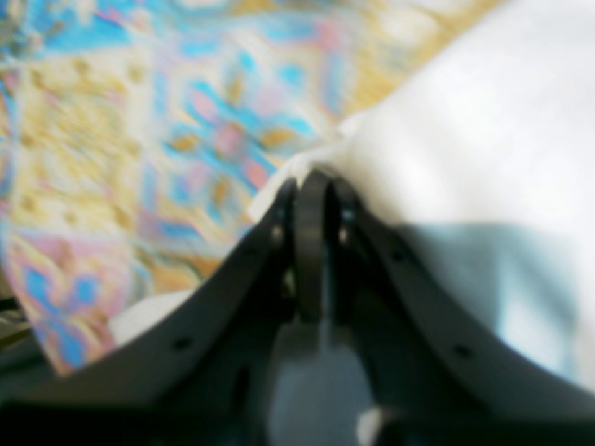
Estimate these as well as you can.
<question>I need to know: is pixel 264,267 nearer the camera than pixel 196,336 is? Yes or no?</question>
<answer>No.</answer>
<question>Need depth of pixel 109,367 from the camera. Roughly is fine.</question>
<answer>~5 centimeters.</answer>
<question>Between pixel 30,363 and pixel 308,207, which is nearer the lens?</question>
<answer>Pixel 308,207.</answer>
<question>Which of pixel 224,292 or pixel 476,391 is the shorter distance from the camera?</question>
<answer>Pixel 476,391.</answer>
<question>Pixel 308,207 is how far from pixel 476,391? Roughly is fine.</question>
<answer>~6 centimeters.</answer>
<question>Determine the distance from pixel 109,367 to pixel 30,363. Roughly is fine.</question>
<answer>~23 centimeters.</answer>
